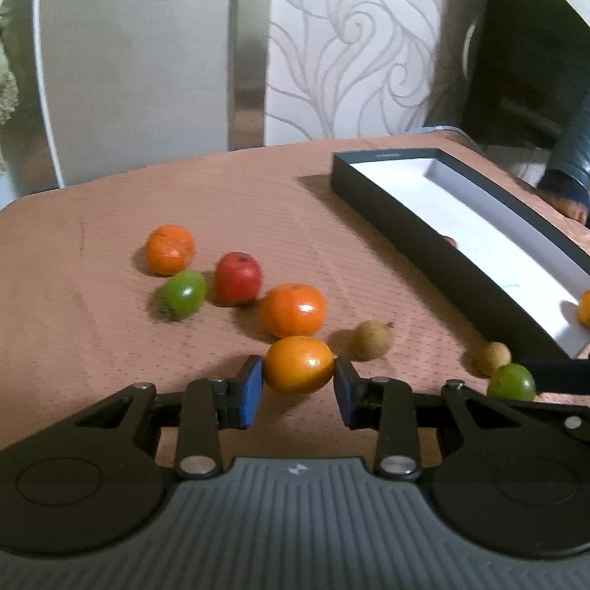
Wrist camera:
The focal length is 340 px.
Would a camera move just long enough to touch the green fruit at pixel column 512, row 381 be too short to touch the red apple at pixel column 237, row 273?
yes
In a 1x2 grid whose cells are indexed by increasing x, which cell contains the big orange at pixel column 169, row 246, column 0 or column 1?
column 0
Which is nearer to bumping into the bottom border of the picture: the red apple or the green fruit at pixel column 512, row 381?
the green fruit
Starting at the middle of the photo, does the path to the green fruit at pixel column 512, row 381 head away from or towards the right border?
towards
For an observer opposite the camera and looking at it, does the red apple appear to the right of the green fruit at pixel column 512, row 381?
yes
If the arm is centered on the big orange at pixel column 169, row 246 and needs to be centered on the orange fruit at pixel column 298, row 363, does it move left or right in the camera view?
right
